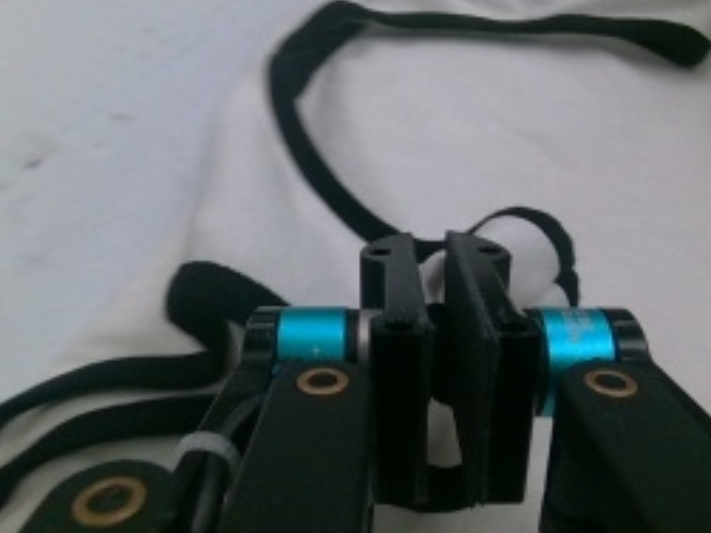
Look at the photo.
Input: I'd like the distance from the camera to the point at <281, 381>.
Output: 74 millimetres
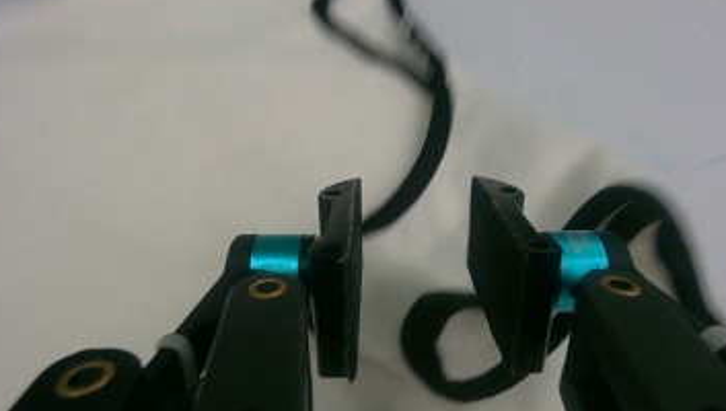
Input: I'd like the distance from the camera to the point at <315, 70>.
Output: 258 millimetres
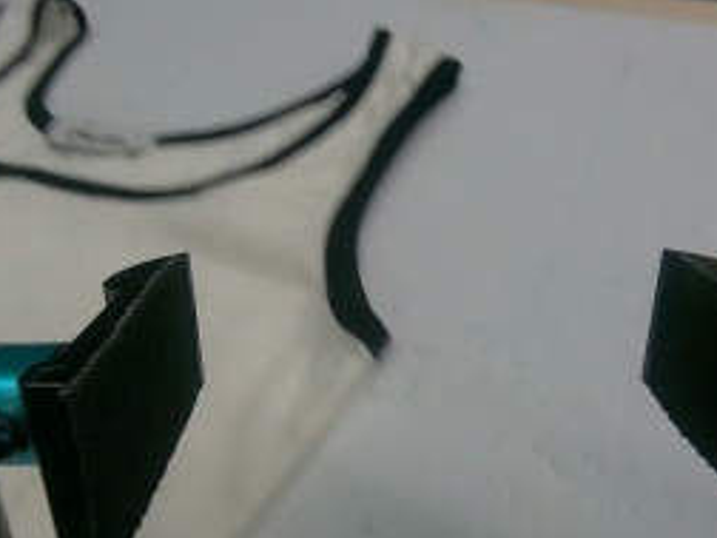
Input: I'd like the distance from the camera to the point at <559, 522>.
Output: 140 millimetres
